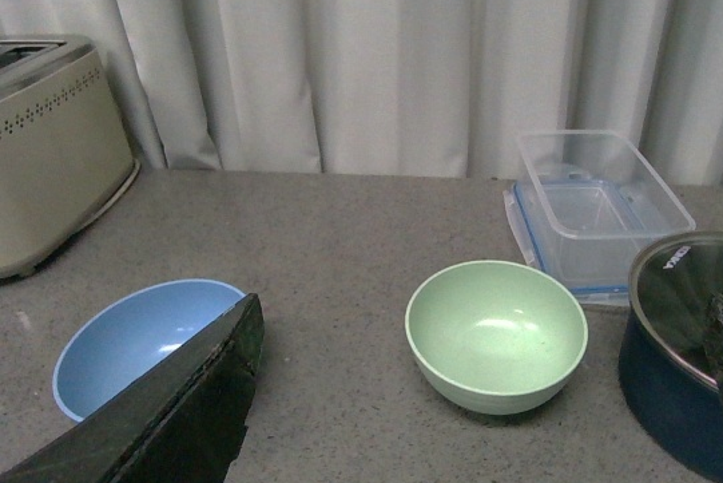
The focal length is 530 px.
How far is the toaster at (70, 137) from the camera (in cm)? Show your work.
Actual size ≈ 22.0 cm
Endpoints: (70, 36), (70, 236)
Apparent size = 236 - 36 = 200 px
Depth = focal length * actual size / apparent size = 530 * 22.0 / 200 = 58.3 cm
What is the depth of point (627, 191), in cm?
61.1
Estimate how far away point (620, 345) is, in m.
0.415
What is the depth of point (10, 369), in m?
0.432
